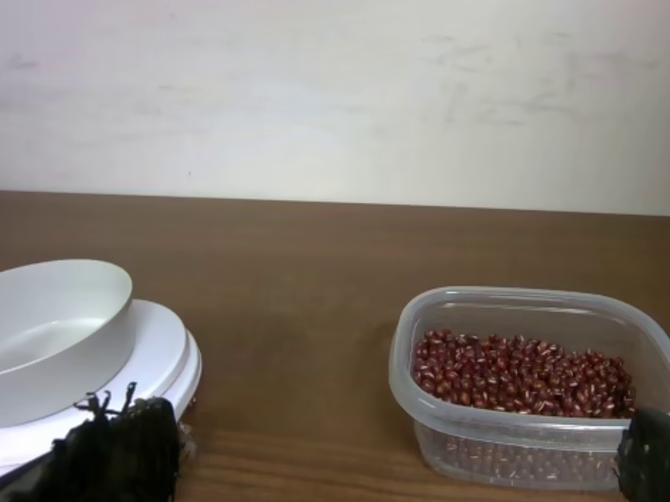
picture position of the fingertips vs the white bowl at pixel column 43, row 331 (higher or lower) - lower
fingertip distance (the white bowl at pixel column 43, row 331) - 34.1 centimetres
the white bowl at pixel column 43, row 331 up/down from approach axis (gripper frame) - down 11.0 centimetres
